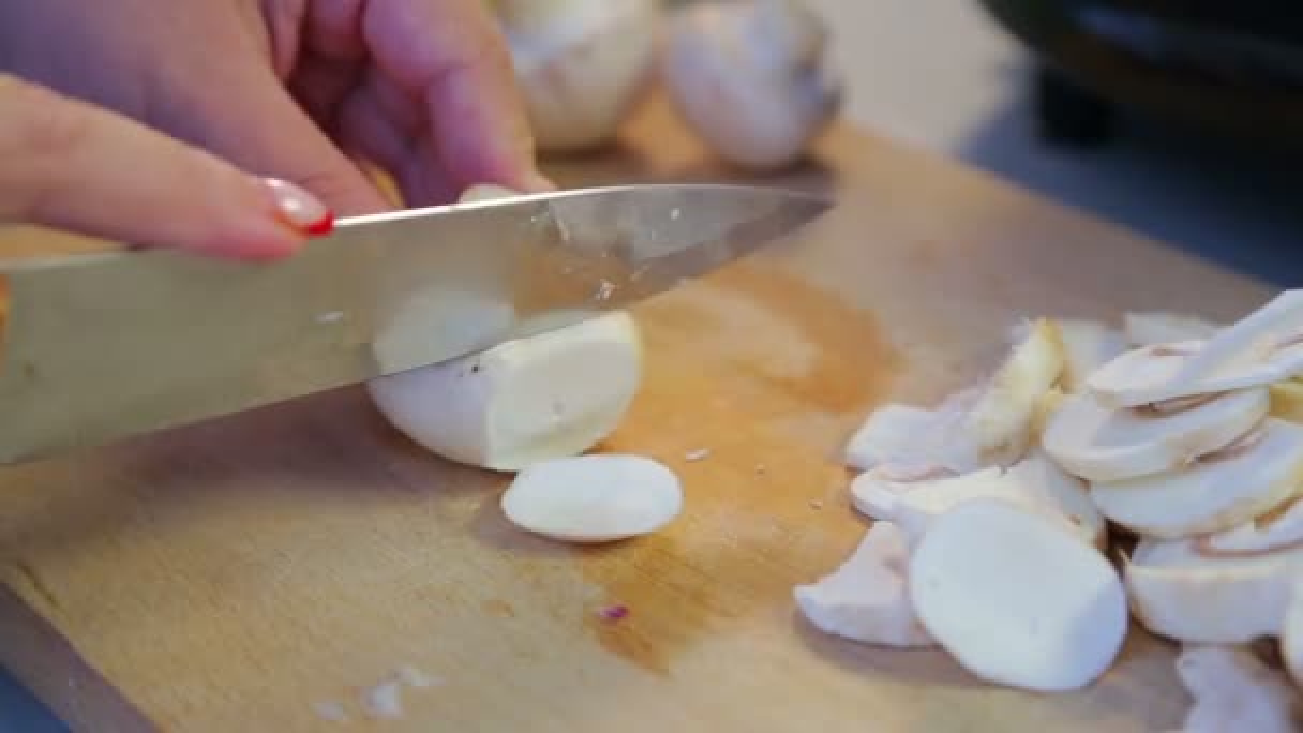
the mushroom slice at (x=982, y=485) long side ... 43 mm
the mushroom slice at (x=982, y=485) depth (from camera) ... 406 mm
